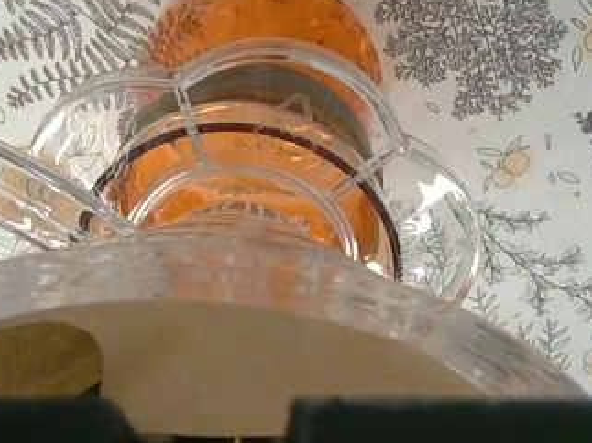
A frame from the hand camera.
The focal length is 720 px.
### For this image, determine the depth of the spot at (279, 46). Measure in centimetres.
24.2 cm.

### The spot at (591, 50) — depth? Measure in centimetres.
26.4 cm.

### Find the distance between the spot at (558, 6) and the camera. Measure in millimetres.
256 mm.

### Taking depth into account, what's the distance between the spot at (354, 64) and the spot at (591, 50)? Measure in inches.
3.4 in.

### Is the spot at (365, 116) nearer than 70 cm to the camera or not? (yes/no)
Yes.

